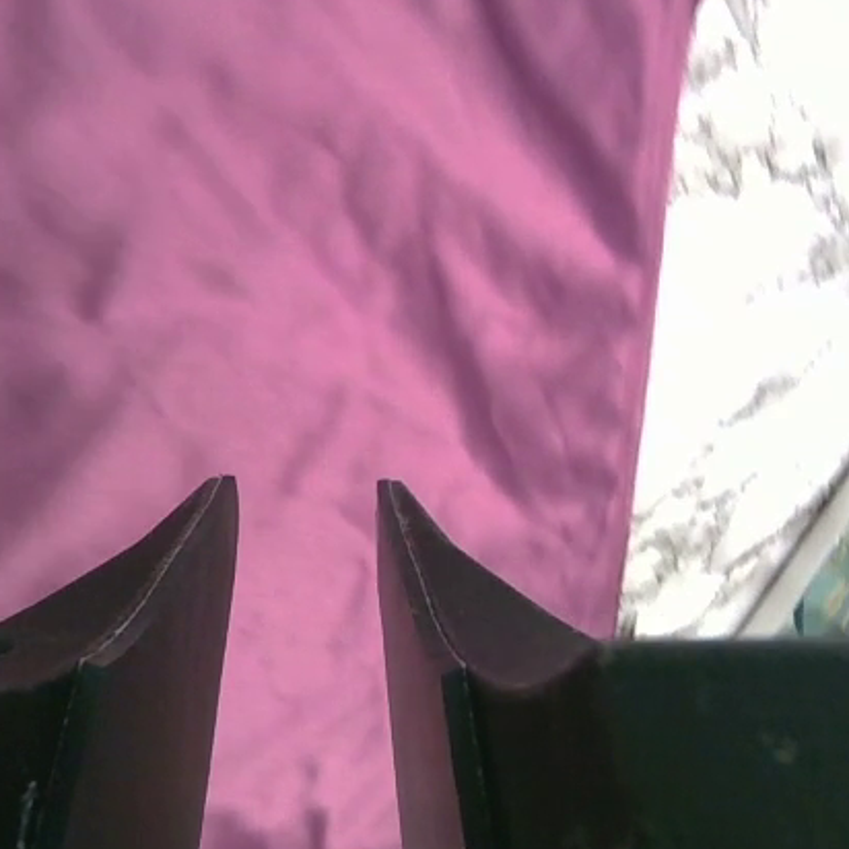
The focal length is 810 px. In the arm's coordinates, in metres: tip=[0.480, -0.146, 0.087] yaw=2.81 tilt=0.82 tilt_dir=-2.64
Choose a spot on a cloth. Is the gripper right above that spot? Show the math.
Cloth: at (89, 200)
Spot straight below the gripper: (165, 409)
Error right in the image ≈ -0.014 m
Error up in the image ≈ 0.050 m
Image right, in the arm's axes = (cos(yaw), sin(yaw)) = (cos(2.81), sin(2.81)) = (-0.946, 0.326)
Image up, in the arm's axes = (-sin(yaw), cos(yaw)) = (-0.326, -0.946)
Move = error right × image right + error up × image up = -0.014 × (-0.946, 0.326) + 0.050 × (-0.326, -0.946) = (-0.003, -0.052) m
New position = tip + move = (0.480, -0.146) + (-0.003, -0.052) = (0.477, -0.198) m
Distance to move = √((-0.003)² + (-0.052)²) = 0.052 m
Lined up (within 0.02 m)? 0.052 ≥ 0.02, so no
